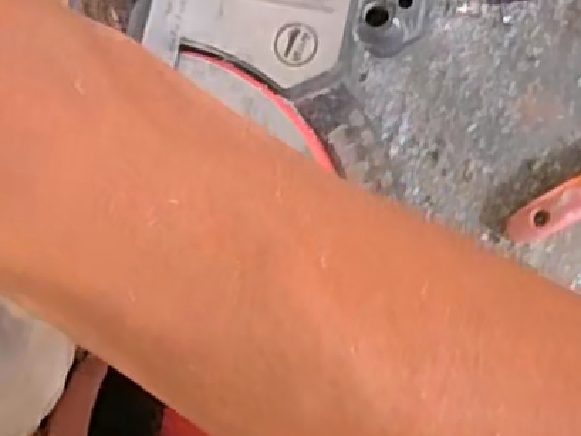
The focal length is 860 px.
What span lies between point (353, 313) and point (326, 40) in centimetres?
41.6

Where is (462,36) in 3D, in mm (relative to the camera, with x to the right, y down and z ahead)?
(120, -126, 581)

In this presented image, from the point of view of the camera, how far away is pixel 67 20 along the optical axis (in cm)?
14.6

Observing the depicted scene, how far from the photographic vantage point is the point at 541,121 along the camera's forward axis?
22.44 inches

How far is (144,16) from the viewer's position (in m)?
0.49

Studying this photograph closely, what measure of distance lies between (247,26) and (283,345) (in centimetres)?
43.0

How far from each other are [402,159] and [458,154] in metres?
0.04

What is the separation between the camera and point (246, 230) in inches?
5.09

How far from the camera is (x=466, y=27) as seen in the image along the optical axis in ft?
1.91

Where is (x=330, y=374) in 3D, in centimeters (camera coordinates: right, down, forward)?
(0.6, 2.3, 13.0)

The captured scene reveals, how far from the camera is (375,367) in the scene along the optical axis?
12.9 centimetres

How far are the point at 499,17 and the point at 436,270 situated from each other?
477mm

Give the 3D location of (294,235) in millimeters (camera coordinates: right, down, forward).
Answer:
(1, 2, 132)

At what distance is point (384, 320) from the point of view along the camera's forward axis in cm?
12.9

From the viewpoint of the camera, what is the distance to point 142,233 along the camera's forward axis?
0.412 ft

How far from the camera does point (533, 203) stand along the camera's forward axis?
562 millimetres
